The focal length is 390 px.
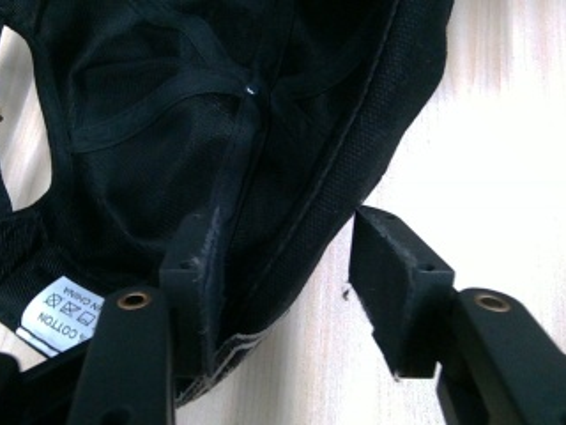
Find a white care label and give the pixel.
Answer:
(61, 310)

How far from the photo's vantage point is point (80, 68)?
7.10 inches

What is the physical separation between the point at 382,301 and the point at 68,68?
0.183 meters

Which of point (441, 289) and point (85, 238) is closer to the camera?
point (441, 289)

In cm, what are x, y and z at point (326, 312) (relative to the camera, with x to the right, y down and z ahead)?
(1.8, 4.1, 16.0)

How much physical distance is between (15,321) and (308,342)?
10.5 cm

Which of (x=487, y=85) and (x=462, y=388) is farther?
(x=487, y=85)

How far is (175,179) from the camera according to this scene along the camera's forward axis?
0.544 feet

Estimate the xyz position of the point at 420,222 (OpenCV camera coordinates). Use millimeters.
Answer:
(59, 4, 172)

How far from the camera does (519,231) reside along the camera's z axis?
6.77 inches

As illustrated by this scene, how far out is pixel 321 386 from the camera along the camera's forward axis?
0.500ft

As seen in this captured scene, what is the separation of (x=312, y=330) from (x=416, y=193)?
0.076 m

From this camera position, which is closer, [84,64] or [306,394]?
[306,394]

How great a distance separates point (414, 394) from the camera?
15.3 cm

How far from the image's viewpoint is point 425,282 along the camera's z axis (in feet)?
0.237

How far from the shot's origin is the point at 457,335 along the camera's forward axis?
68 mm

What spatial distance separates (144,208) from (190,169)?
0.087 feet

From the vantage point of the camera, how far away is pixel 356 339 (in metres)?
0.158
